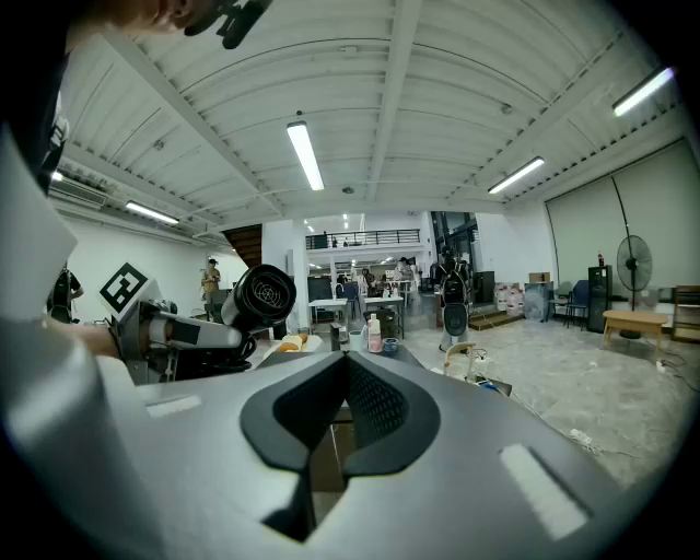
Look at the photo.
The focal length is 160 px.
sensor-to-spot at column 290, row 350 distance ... 7 feet.
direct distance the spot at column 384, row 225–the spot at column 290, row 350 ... 15 feet.
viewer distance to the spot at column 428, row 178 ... 8 feet.
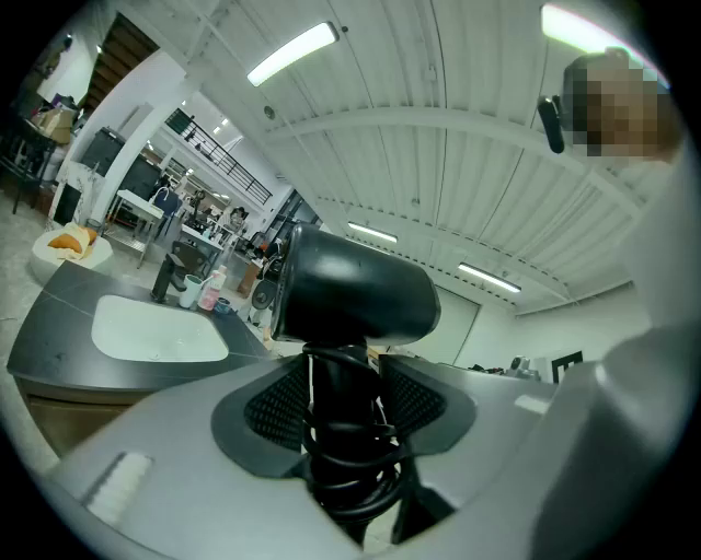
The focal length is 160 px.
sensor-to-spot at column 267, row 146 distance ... 8 feet.
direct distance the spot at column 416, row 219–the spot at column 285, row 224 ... 20 feet.
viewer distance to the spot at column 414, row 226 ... 9 feet.
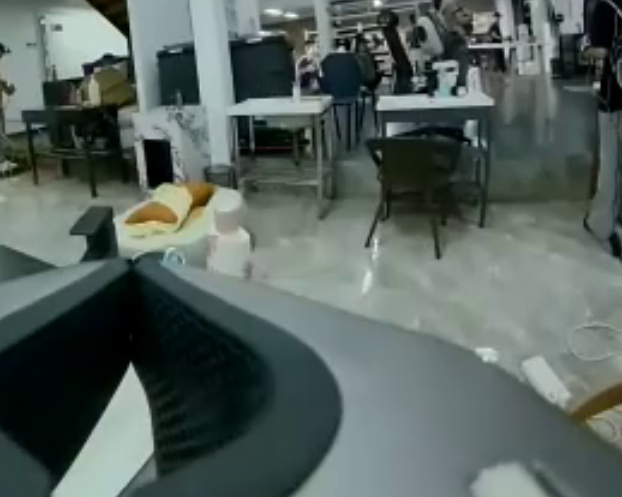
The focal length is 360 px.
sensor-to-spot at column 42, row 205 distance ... 9 feet.
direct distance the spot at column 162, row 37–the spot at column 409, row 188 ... 9 feet.
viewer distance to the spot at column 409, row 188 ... 7 feet.
